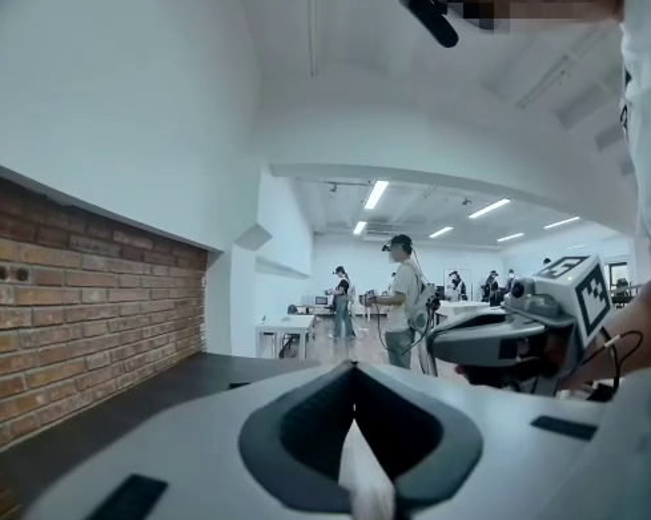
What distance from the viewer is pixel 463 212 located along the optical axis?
148.78 inches

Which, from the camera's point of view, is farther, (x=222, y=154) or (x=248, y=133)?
(x=248, y=133)

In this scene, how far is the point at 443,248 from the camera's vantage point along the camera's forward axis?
13.718 feet

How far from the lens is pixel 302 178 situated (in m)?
3.400

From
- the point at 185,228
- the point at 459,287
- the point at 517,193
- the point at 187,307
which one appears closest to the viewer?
the point at 185,228

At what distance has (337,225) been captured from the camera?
490.6 cm

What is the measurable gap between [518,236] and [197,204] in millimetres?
6174

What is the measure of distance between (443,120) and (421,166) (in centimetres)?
66.1

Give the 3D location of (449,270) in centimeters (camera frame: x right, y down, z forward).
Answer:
(285.0, 24.5, 412.6)

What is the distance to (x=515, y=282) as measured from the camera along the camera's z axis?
0.536ft

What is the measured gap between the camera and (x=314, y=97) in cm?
154.3

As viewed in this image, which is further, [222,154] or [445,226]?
[445,226]

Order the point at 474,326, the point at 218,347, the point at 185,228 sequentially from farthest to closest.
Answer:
the point at 218,347 → the point at 185,228 → the point at 474,326

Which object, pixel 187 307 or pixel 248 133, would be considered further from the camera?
pixel 248 133

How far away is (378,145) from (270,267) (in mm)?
2057

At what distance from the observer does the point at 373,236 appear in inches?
187.73

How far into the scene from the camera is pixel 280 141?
1.512 meters

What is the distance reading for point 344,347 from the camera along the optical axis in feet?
11.916

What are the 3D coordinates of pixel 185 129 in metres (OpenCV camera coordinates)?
(-0.693, -0.628, 0.792)

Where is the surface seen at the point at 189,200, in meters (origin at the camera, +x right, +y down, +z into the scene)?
(-0.696, -0.303, 0.922)

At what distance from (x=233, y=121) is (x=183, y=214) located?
83.3cm

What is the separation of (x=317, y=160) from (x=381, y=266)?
11.818 feet

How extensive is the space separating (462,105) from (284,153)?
1.896 meters
